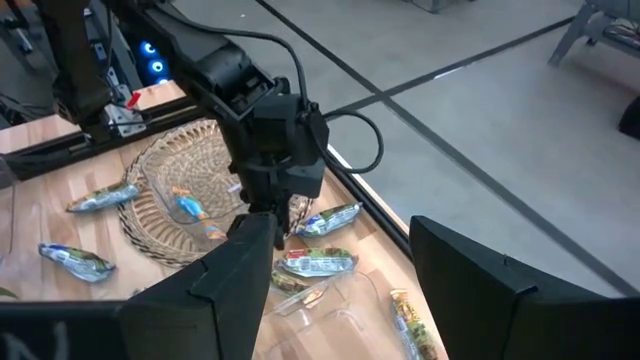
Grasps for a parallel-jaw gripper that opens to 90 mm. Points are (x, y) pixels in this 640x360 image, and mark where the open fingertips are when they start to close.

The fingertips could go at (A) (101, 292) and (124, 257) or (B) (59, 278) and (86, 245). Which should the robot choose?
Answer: B

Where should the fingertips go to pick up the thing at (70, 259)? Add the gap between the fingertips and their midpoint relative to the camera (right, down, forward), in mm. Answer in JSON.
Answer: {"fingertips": [[62, 278], [92, 248]], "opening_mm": 56, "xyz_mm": [-382, 136, 516]}

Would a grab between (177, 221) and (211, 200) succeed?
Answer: Yes

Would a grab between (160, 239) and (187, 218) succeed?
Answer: No

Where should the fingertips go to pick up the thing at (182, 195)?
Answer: [[179, 216], [205, 199]]

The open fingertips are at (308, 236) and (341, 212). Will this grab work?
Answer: No

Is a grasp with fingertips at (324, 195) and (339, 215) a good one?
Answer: No

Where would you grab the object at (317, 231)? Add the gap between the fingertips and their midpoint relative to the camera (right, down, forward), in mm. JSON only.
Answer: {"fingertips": [[324, 207], [345, 233]], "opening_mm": 63, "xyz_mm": [29, 75, 578]}

